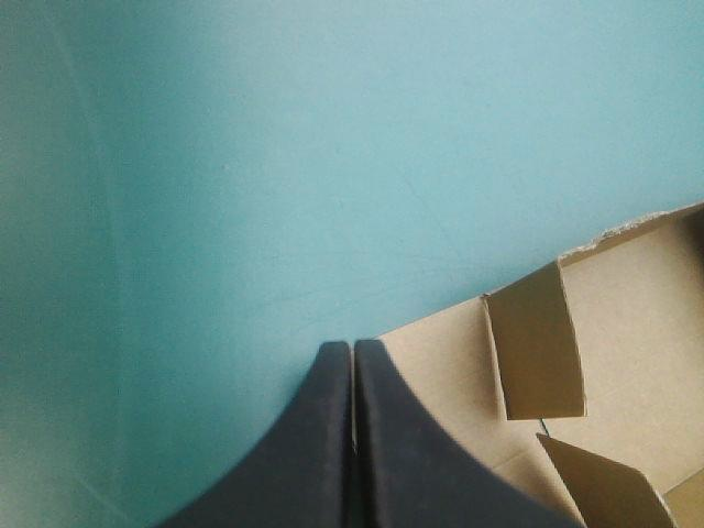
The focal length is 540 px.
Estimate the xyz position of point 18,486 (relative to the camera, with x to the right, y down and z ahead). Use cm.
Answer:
(-18.4, 14.0, 30.7)

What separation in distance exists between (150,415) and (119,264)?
98 mm

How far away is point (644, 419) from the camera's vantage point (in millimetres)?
393

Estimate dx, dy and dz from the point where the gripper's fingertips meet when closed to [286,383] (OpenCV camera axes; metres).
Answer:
(-0.041, 0.064, 0.236)

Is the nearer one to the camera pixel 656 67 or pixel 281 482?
pixel 281 482

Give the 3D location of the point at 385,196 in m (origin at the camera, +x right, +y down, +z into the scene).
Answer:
(0.029, -0.031, 0.417)

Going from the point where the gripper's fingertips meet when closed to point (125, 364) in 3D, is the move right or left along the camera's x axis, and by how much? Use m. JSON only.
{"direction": "left", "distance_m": 0.139}

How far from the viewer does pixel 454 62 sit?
0.473 metres

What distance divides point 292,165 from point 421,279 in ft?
0.423

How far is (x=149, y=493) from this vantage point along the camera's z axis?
12.61 inches

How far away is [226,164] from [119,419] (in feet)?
0.598

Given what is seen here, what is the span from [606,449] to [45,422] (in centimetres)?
36.2

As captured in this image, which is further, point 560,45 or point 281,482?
point 560,45

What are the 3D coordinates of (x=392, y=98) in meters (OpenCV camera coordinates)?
(0.037, -0.114, 0.447)

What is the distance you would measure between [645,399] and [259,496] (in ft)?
1.353

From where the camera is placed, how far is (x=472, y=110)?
18.14 inches

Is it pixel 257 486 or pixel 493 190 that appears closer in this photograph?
pixel 257 486

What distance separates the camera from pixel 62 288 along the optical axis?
346 millimetres

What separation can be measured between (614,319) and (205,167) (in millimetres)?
323

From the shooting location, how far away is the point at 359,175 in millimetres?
417

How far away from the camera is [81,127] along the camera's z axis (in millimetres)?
382

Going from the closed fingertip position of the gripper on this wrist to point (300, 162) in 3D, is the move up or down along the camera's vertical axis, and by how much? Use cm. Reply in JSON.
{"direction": "up", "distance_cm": 8.8}

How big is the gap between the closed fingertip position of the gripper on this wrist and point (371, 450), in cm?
4.2

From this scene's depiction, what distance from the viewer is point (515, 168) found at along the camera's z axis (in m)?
0.451

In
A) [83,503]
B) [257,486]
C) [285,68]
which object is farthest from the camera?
[285,68]

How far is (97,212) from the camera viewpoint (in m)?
0.365

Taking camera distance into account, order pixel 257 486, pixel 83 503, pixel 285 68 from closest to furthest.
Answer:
pixel 257 486
pixel 83 503
pixel 285 68
